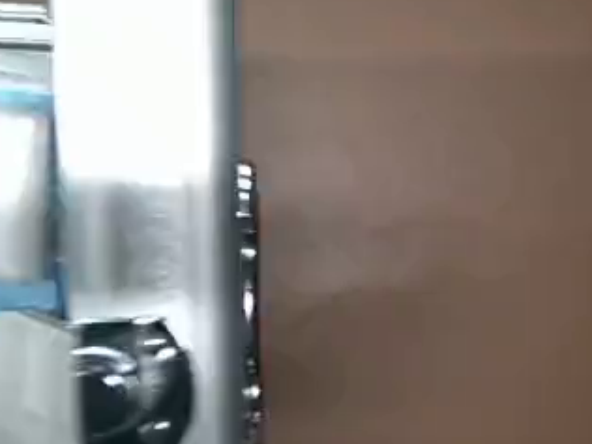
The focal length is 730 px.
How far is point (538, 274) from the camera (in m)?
0.48
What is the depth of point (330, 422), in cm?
46.6
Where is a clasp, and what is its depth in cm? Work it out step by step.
Pixel: (132, 392)
Edges: (77, 394), (191, 383)
Apparent span = √((191 - 77)² + (394 - 383)²) = 115 px
Physical span ≈ 2.5 cm
Distance = focal length × physical span / apparent span = 730 × 2.5 / 115 = 15.9 cm
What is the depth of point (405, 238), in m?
0.46
